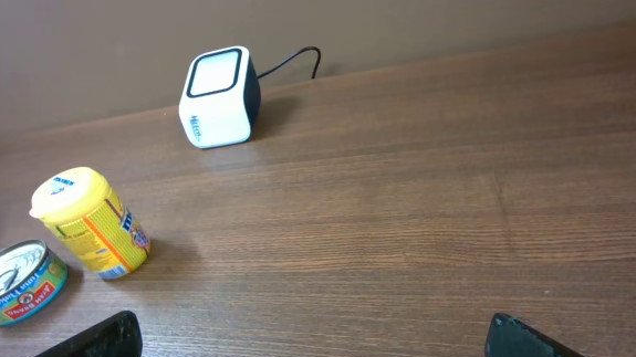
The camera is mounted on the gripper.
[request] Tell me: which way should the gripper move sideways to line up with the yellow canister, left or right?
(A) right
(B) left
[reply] B
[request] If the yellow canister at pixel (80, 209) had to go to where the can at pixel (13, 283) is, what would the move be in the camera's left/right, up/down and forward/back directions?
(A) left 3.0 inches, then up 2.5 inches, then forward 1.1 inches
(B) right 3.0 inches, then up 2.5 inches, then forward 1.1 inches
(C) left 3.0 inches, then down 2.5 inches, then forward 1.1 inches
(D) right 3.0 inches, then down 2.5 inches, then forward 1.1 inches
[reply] C
